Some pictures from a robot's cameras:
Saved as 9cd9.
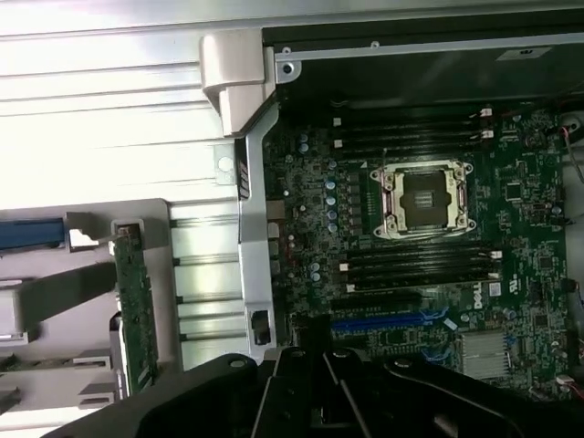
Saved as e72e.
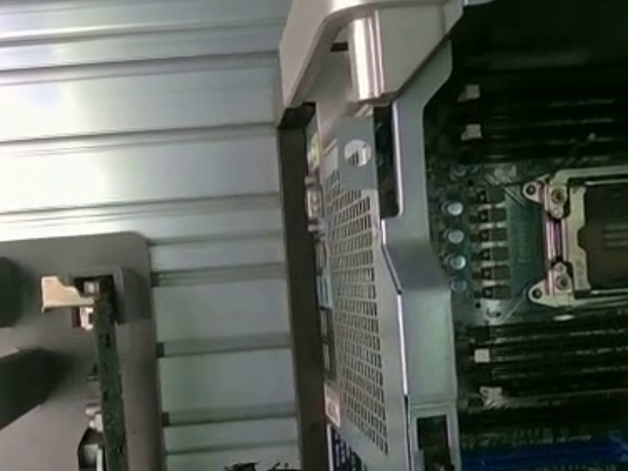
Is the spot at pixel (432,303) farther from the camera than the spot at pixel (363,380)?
No

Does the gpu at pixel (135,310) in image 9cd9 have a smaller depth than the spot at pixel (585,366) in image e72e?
Yes

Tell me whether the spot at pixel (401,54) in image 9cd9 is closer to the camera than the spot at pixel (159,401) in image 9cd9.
No

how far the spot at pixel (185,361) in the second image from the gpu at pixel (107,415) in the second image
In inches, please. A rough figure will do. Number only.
3

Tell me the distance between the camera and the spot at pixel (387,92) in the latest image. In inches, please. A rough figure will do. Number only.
8

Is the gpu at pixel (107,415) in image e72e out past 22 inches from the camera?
No

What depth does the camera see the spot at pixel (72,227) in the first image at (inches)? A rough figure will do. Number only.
13

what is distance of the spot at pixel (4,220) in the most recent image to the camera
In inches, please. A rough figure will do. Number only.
14

